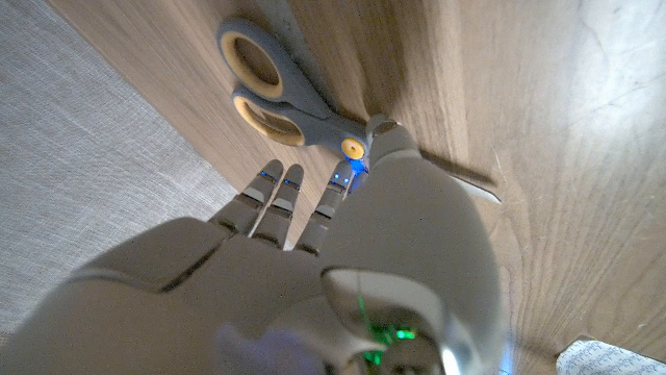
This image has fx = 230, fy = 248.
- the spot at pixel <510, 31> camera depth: 8.8 centimeters
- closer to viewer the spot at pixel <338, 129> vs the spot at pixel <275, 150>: The spot at pixel <338, 129>
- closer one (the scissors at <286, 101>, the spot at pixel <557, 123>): The spot at pixel <557, 123>
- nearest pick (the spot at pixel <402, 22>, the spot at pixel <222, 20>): The spot at pixel <402, 22>
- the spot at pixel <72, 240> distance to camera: 24.5 centimeters
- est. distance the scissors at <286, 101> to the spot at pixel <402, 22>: 8.7 centimeters
